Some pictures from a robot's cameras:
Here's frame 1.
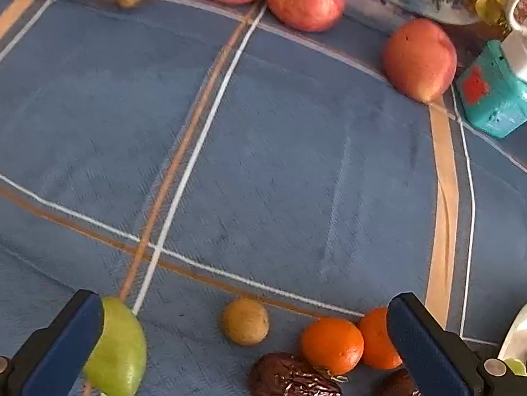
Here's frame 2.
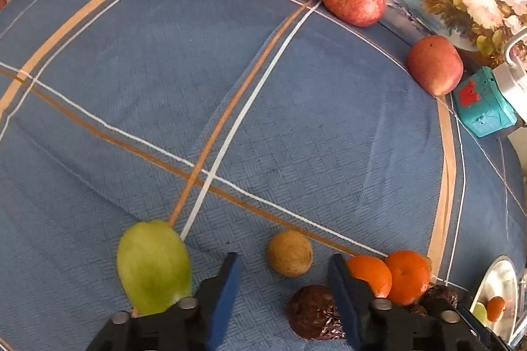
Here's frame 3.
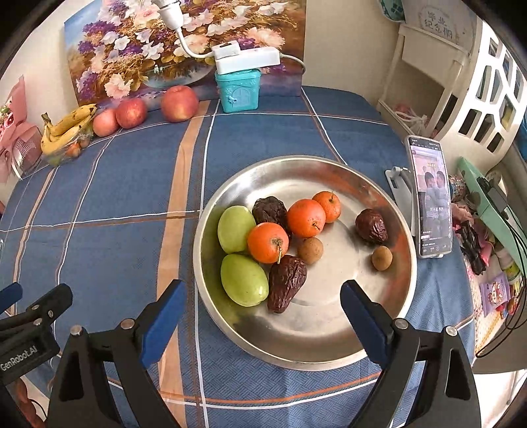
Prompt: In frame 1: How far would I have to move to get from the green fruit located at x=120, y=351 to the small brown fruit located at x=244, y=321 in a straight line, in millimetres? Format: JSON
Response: {"value_mm": 65}

